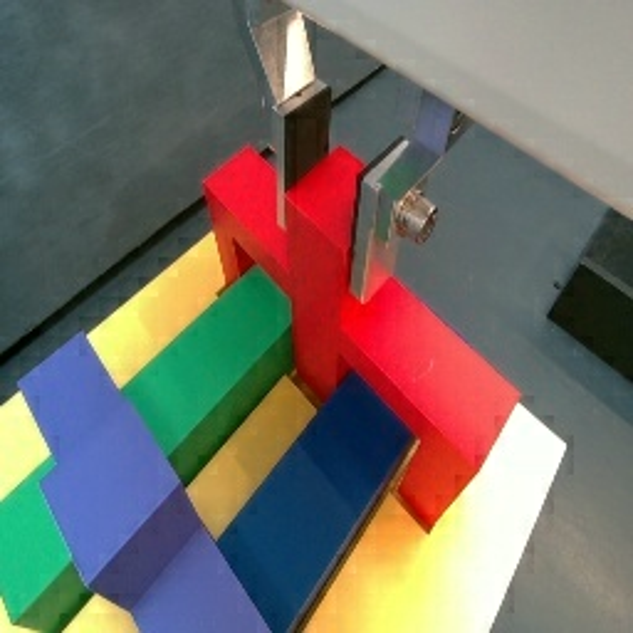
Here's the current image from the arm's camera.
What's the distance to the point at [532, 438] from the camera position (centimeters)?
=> 20.4 cm
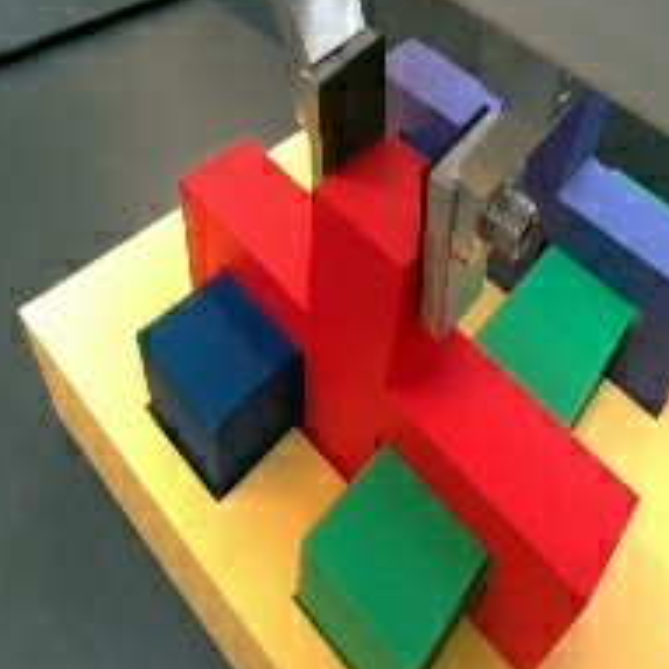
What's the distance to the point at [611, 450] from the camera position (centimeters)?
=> 19.5 cm
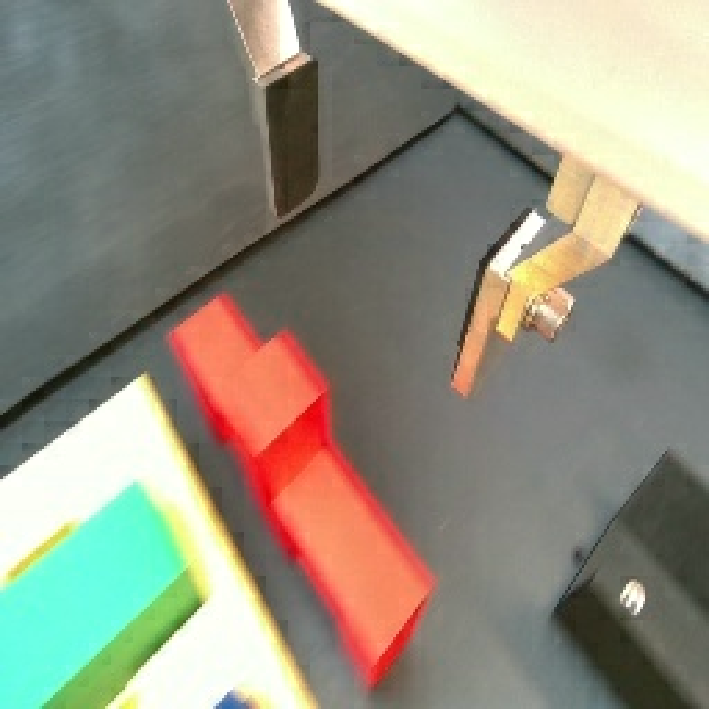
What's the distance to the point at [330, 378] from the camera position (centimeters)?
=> 29.5 cm
